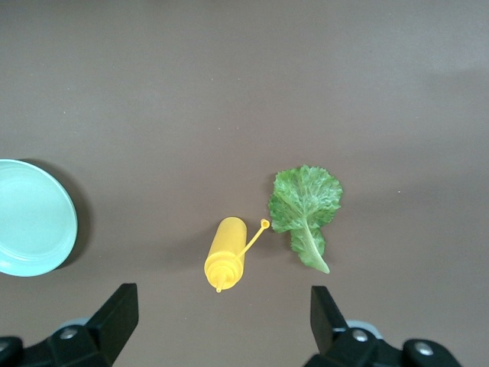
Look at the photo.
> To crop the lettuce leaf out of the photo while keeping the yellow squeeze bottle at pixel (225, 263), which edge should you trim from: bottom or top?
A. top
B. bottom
A.
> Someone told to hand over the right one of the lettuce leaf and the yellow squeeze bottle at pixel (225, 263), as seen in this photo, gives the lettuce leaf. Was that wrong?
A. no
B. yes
A.
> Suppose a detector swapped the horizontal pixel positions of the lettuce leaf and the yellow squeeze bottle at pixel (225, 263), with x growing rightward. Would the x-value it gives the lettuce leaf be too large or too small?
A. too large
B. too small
B.
